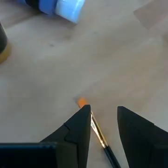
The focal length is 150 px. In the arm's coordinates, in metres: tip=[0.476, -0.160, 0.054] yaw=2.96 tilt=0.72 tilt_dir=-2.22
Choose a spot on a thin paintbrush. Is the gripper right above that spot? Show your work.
Thin paintbrush: at (98, 135)
Where the gripper would land: (87, 115)
Error right in the image: about 0.010 m
Error up in the image: about -0.018 m
Image right, in the arm's axes = (cos(yaw), sin(yaw)) = (cos(2.96), sin(2.96)) = (-0.984, 0.181)
Image up, in the arm's axes = (-sin(yaw), cos(yaw)) = (-0.181, -0.984)
Move = error right * image right + error up * image up = 0.010 * (-0.984, 0.181) + (-0.018) * (-0.181, -0.984) = (-0.007, 0.020) m
Goal = tip + move = (0.476, -0.160) + (-0.007, 0.020) = (0.469, -0.140) m
Length of the move = sqrt((-0.007)^2 + 0.020^2) = 0.021 m
Lined up (within 0.02 m)? 0.021 >= 0.02, so no
